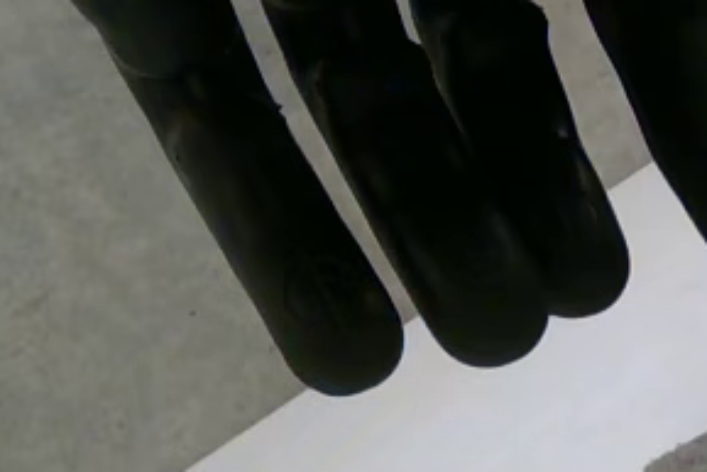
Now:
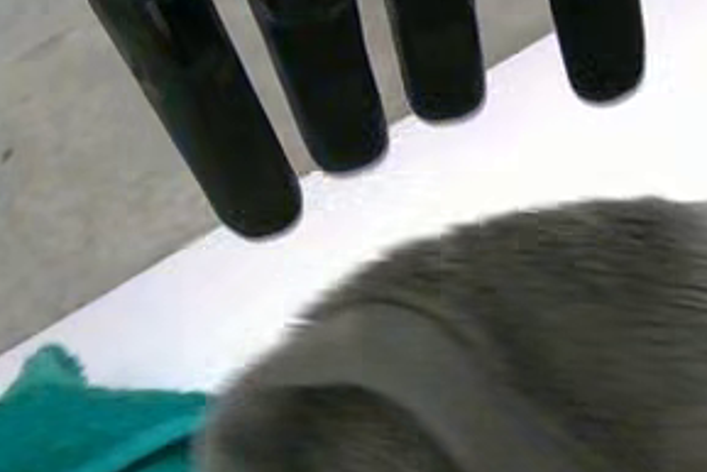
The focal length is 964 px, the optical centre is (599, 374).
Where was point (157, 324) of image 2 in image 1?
out of view
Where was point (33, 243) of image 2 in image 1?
out of view
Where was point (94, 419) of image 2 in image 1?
out of view
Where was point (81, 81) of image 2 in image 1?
[68, 334]
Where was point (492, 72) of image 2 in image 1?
hidden
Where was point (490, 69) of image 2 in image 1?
hidden
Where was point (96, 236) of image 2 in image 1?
out of view
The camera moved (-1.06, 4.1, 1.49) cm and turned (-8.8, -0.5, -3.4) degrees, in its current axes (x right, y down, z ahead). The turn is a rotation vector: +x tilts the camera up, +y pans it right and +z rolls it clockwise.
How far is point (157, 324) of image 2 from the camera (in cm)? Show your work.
In image 1: out of view, so can't triangulate
Depth: about 53.1 cm
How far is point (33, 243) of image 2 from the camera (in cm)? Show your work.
In image 1: out of view, so can't triangulate
Depth: about 59.8 cm
